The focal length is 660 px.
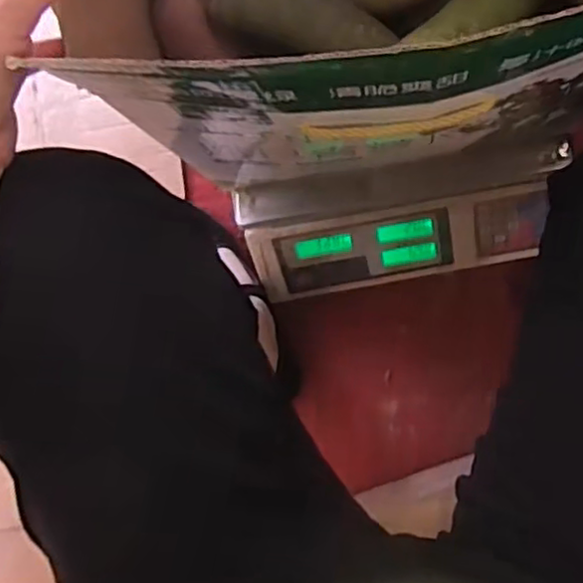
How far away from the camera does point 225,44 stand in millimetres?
501

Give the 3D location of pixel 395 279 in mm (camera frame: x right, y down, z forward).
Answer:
(116, -16, 713)

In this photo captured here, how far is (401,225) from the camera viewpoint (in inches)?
26.24

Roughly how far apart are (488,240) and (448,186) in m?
0.085

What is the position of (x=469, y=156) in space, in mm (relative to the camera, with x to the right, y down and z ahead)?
(172, -130, 606)

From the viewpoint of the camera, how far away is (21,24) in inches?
12.39

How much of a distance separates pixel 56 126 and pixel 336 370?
1.404 feet

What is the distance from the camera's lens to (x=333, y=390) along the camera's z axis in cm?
76.0

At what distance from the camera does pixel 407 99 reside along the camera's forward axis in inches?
13.10

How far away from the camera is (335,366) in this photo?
76.1 cm

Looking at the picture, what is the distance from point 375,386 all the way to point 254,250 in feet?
0.671

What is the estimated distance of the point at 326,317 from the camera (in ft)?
2.495

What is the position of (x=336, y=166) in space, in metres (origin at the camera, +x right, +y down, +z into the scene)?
(0.038, -0.100, 0.515)

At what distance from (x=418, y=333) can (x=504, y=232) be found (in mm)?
151

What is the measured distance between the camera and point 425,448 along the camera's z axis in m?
0.726

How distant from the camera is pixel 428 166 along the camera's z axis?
2.020 ft
